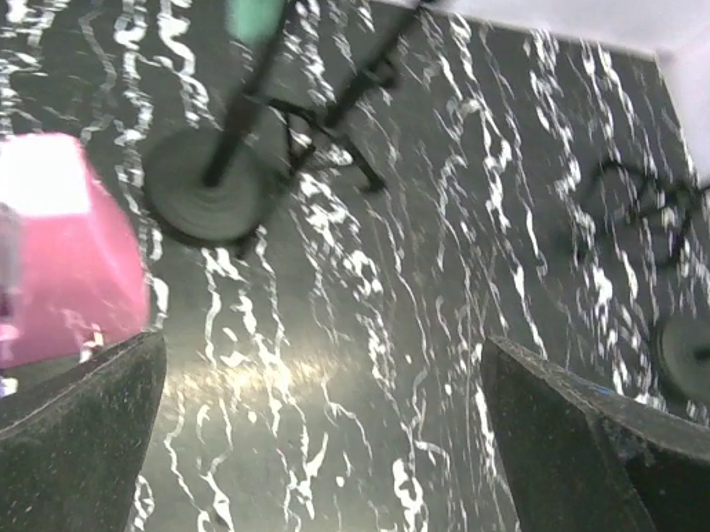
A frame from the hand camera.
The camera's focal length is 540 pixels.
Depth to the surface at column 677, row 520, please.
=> Roughly 6.8 centimetres
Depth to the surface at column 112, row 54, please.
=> Roughly 46.7 centimetres
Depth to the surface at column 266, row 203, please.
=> Roughly 48.5 centimetres
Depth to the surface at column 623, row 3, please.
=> Roughly 73.5 centimetres
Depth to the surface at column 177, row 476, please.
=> Roughly 38.5 centimetres
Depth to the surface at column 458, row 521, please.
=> Roughly 47.0 centimetres
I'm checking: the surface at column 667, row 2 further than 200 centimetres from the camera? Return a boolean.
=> False
